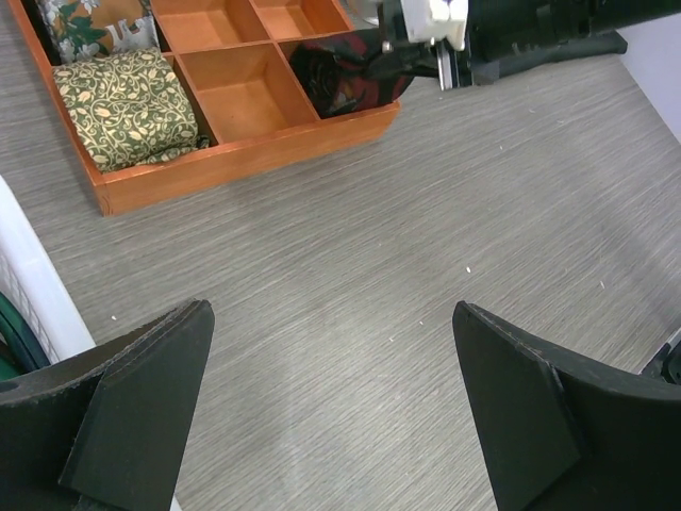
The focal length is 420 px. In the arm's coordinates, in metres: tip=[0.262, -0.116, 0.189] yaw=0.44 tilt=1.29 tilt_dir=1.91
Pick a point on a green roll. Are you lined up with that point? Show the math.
Green roll: pixel (128, 106)
Where the gripper would land if it went straight down: (250, 371)
Offset right in the picture ≈ -0.099 m
Offset up in the picture ≈ 0.140 m
Picture right, in the arm's axes = (cos(yaw), sin(yaw)) = (cos(0.44), sin(0.44)) = (0.905, 0.426)
Picture up, in the arm's axes = (-sin(yaw), cos(yaw)) = (-0.426, 0.905)
Move = offset right × picture right + offset up × picture up = -0.099 × (0.905, 0.426) + 0.140 × (-0.426, 0.905) = (-0.149, 0.085) m
Target = tip + move = (0.262, -0.116) + (-0.149, 0.085) = (0.113, -0.031) m
Distance to move = √((-0.149)² + 0.085²) = 0.172 m
Lined up (within 0.02 m)? 0.172 ≥ 0.02, so no
